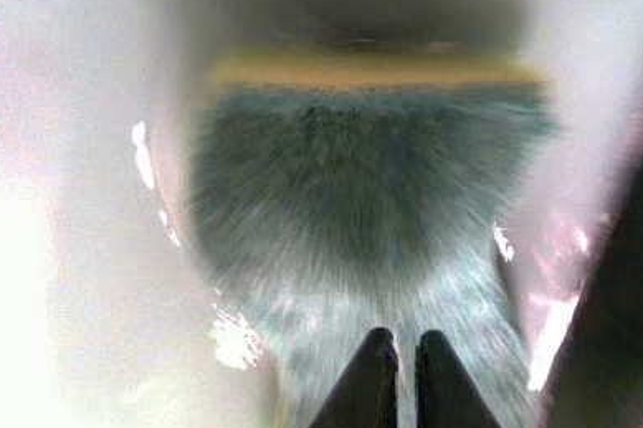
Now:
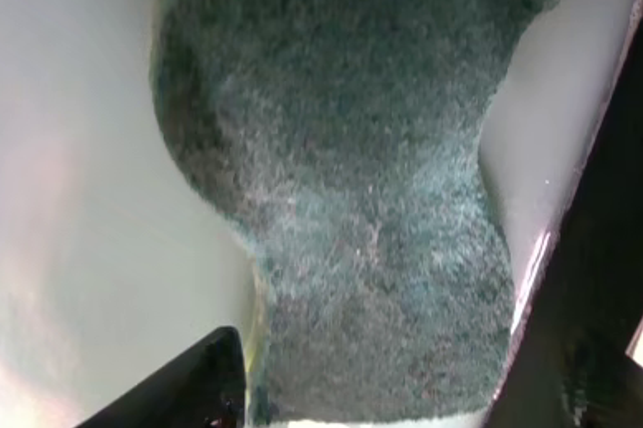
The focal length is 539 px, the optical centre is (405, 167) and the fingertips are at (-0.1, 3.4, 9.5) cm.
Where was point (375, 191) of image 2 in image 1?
[394, 295]
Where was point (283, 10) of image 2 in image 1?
[307, 148]
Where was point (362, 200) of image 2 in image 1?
[382, 303]
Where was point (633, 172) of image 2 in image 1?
out of view
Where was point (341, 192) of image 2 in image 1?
[361, 297]
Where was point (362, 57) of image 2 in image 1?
[380, 182]
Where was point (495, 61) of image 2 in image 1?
[506, 181]
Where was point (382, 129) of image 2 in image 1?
[399, 243]
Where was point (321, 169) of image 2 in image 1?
[343, 279]
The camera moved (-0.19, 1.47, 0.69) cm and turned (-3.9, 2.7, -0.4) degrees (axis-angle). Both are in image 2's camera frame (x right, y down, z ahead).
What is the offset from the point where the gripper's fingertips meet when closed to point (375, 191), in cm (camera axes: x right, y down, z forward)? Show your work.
In image 1: (394, 295)
Lens distortion: small
Without the rotation = (394, 295) rotated by (3.9, -2.7, 0.4) degrees = (368, 257)
Parallax in y = 257 − 191 = 66 px
Pixels from centre = 257 − 167 = 90 px
Depth = (focal length × move down − pixels from centre × move ahead) ÷ parallax = (539 × 1.47 − 90 × 0.69) ÷ 66 = (792.33 − 62.1) ÷ 66 = 730.23 ÷ 66 = 11.1 cm
Right of the camera = (x − centre x) × depth ÷ focal length = (375 − 405) × 11.1 ÷ 539 = -0.6 cm
Down from the camera = (y − centre y) × depth ÷ focal length = (191 − 167) × 11.1 ÷ 539 = 0.5 cm
Offset = (right, down, depth) − fingertips = (-0.6, 0.5, 11.1) − (-0.1, 3.4, 9.5) = (-0.5, -2.9, 1.6) cm
Is that point where the fingertips would close? no
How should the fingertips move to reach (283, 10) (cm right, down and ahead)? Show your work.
In image 1: (307, 148)
Lens distortion: small
Without the rotation = (307, 148) rotated by (3.9, -2.7, 0.4) degrees = (280, 110)
Parallax in y = 110 − 10 = 100 px
Pixels from centre = 110 − 167 = -57 px
Depth = (focal length × move down − pixels from centre × move ahead) ÷ parallax = (539 × 1.47 − (-57) × 0.69) ÷ 100 = (792.33 − (-39.33)) ÷ 100 = 831.66 ÷ 100 = 8.3 cm
Right of the camera = (x − centre x) × depth ÷ focal length = (283 − 405) × 8.3 ÷ 539 = -1.9 cm
Down from the camera = (y − centre y) × depth ÷ focal length = (10 − 167) × 8.3 ÷ 539 = -2.4 cm
Offset = (right, down, depth) − fingertips = (-1.9, -2.4, 8.3) − (-0.1, 3.4, 9.5) = (-1.8, -5.8, -1.2) cm
Is that point where the fingertips would close? no
